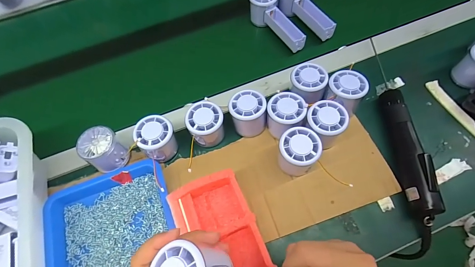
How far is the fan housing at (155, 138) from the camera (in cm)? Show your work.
Opposite edges: (158, 115), (158, 162)
True size ≈ 7.5 cm
Size in the image = 162 - 115 = 47 px
Focal length ≈ 260 px
Distance from the camera = focal length * true size / size in the image = 260 * 7.5 / 47 = 41.5 cm
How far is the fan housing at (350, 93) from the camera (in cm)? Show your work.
Opposite edges: (358, 72), (338, 101)
True size ≈ 5.8 cm
Size in the image = sqrt((358 - 338)^2 + (101 - 72)^2) = 35 px
Distance from the camera = focal length * true size / size in the image = 260 * 5.8 / 35 = 43.1 cm
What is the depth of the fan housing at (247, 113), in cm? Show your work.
Opposite edges: (247, 89), (247, 137)
True size ≈ 7.7 cm
Size in the image = 137 - 89 = 48 px
Distance from the camera = focal length * true size / size in the image = 260 * 7.7 / 48 = 41.7 cm
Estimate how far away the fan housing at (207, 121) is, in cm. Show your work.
Opposite edges: (204, 100), (204, 147)
True size ≈ 7.5 cm
Size in the image = 147 - 100 = 47 px
Distance from the camera = focal length * true size / size in the image = 260 * 7.5 / 47 = 41.5 cm
